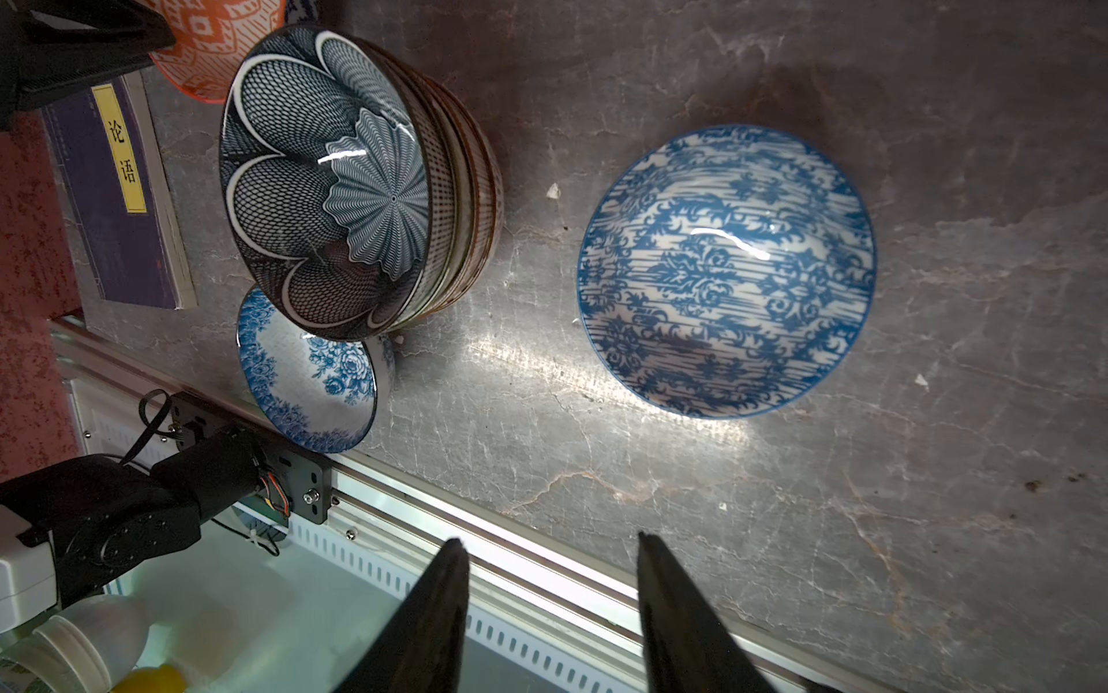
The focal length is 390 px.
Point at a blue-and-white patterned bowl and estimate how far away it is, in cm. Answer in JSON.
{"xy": [729, 261], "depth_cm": 20.6}
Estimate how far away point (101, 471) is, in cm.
28.7
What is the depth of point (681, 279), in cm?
21.6
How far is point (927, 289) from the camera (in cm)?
19.1
